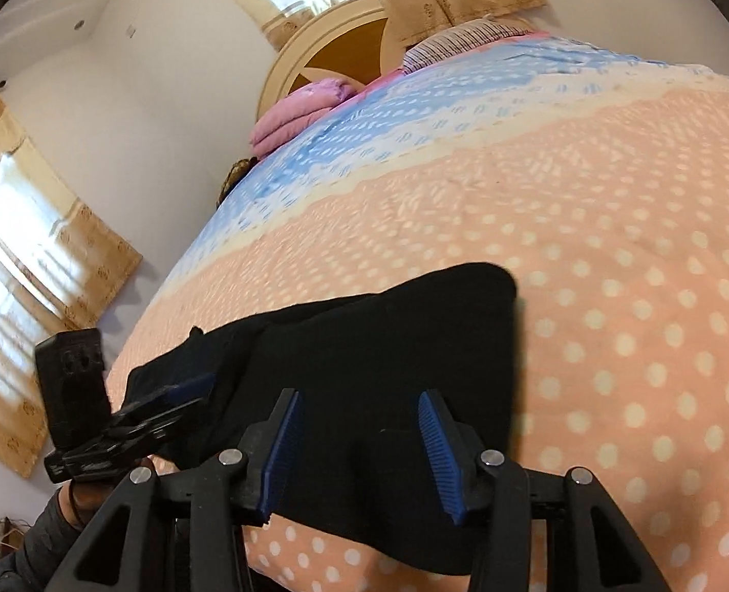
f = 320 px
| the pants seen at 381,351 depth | 15 centimetres |
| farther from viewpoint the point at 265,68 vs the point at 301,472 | the point at 265,68 |
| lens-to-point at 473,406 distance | 12 centimetres |
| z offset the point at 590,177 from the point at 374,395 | 3 centimetres |
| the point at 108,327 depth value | 135 centimetres |
